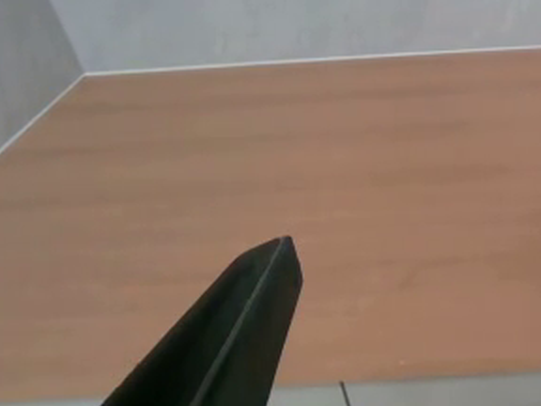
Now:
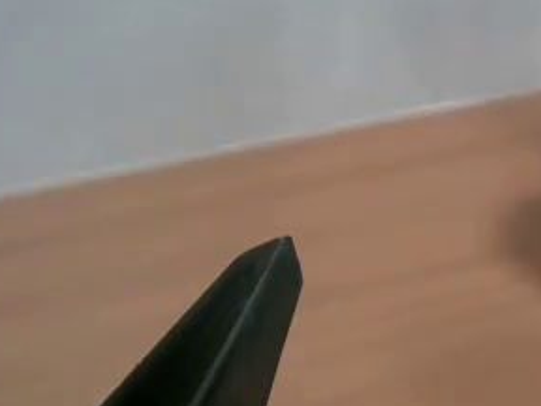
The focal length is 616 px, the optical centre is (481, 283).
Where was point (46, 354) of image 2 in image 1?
[206, 185]
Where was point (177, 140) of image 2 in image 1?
[361, 47]
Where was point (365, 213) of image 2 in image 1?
[530, 116]
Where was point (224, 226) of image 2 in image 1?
[389, 113]
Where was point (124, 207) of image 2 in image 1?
[302, 92]
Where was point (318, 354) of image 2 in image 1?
[459, 219]
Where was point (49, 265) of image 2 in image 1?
[227, 125]
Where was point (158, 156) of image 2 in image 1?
[341, 62]
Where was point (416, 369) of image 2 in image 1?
out of view
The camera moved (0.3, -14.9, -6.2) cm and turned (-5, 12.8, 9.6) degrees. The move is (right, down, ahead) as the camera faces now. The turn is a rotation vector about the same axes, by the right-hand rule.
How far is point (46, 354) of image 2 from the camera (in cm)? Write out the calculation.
Match in image 1: (206, 185)
Lens distortion: too large to triangulate
Depth by eye ≈ 56.0 cm
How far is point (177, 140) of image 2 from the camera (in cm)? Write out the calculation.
Match in image 1: (361, 47)
Lens distortion: small
Corrected for the turn = (361, 47) rotated by (5, -12.8, -9.6) degrees = (153, -1)
Parallax in y = -1 − 140 = -141 px
Pixels from centre = -1 − 283 = -284 px
Depth = (focal length × move down − pixels from centre × move ahead) / parallax = (616 × (-14.9) − (-284) × (-6.2)) / (-141) = (-9178.4 − 1760.8) / (-141) = -10939.2 / (-141) = 77.6 cm
